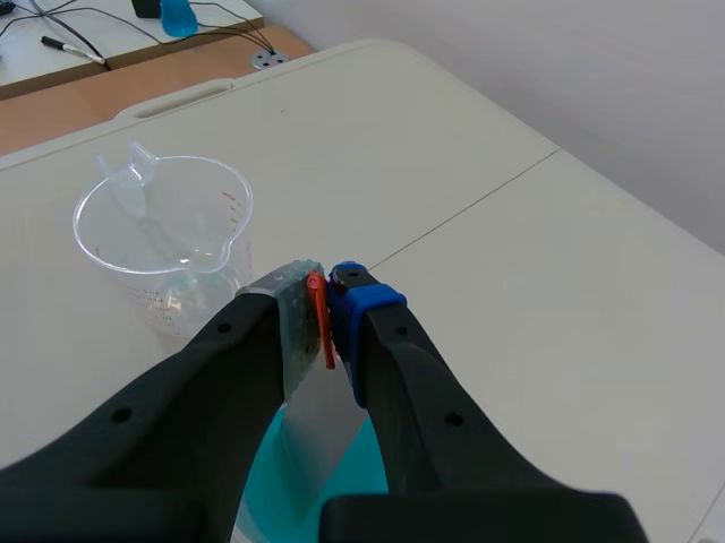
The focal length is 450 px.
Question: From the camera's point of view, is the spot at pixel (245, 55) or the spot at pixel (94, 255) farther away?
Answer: The spot at pixel (245, 55)

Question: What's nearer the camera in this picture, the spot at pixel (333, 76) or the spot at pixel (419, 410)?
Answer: The spot at pixel (419, 410)

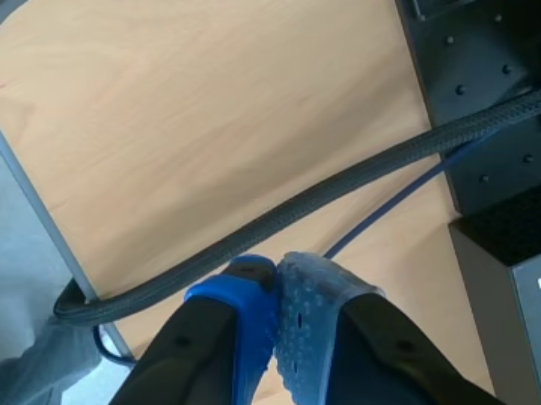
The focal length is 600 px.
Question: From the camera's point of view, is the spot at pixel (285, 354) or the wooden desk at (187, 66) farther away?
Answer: The wooden desk at (187, 66)

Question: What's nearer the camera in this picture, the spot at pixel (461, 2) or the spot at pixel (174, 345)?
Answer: The spot at pixel (174, 345)

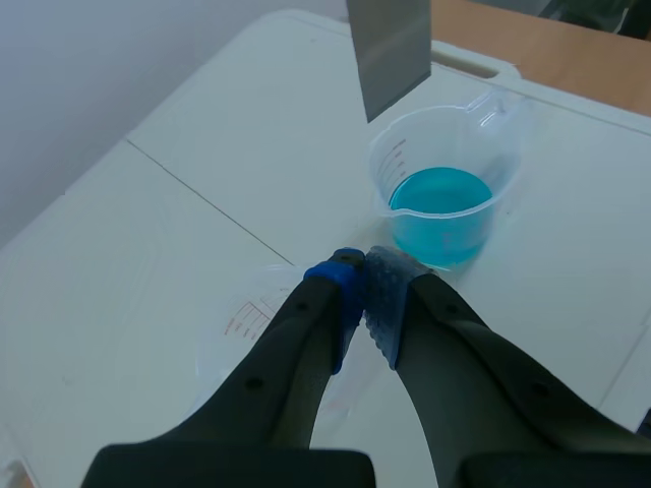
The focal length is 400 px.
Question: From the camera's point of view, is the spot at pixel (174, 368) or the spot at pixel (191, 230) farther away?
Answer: The spot at pixel (191, 230)

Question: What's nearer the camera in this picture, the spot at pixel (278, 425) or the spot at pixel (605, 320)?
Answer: The spot at pixel (278, 425)

